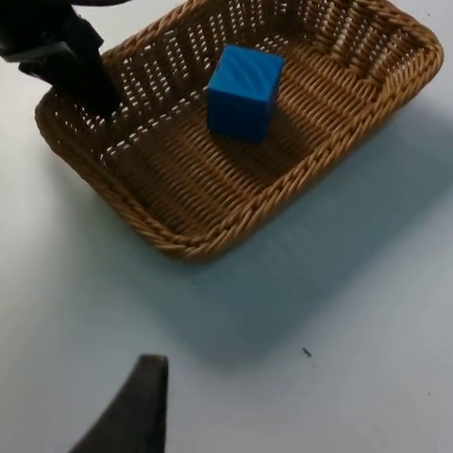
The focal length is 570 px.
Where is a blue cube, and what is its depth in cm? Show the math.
Location: (244, 79)
Edge pixels: (231, 136), (252, 49)
Apparent span = √((252 − 231)² + (136 − 49)²) = 89 px
True span ≈ 7.2 cm
Depth = focal length × true span ÷ apparent span = 570 × 7.2 ÷ 89 = 46.1 cm
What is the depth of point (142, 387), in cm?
9.8
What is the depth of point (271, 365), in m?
0.400
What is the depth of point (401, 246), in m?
0.447
